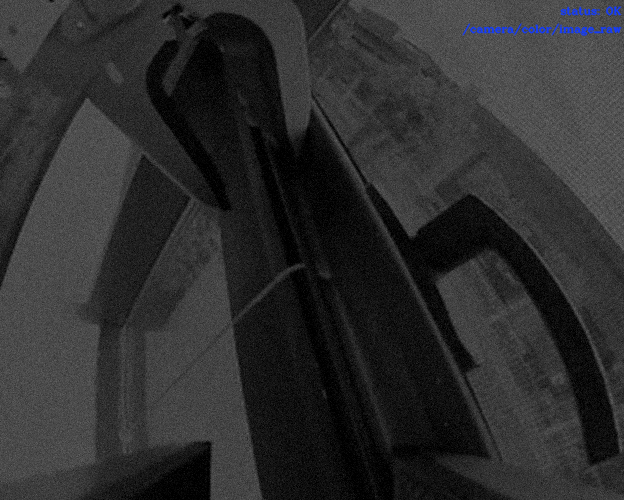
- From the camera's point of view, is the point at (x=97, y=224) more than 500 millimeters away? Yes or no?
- yes
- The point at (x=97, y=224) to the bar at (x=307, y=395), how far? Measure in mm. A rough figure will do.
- about 1228 millimeters
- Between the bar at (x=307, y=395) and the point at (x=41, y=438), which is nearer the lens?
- the bar at (x=307, y=395)
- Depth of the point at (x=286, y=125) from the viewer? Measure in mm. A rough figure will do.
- about 164 millimeters
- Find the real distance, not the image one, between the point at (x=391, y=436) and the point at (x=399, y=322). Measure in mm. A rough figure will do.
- about 39 millimeters
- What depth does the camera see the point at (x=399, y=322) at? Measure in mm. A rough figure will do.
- about 106 millimeters
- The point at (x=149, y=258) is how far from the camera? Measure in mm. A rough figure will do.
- about 711 millimeters
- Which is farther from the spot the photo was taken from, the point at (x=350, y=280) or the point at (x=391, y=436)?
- the point at (x=350, y=280)
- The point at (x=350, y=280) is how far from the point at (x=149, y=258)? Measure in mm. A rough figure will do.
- about 712 millimeters
